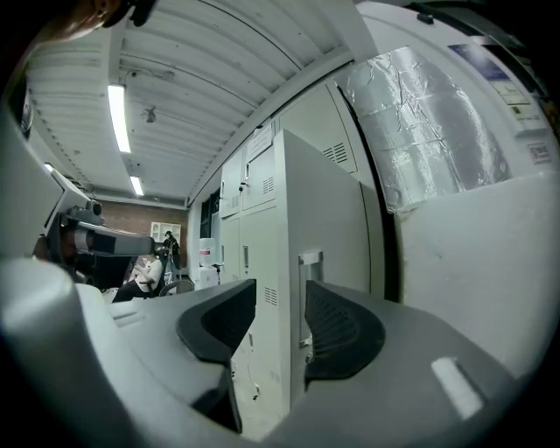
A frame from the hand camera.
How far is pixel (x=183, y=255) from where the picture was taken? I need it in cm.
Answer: around 391.9 cm
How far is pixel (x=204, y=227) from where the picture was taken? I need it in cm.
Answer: around 368.7 cm
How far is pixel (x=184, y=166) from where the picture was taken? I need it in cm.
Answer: around 239.9 cm
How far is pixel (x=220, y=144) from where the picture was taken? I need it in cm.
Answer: around 200.5 cm
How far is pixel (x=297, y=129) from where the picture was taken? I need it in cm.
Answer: around 45.1 cm
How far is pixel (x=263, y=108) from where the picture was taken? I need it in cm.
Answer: around 132.1 cm
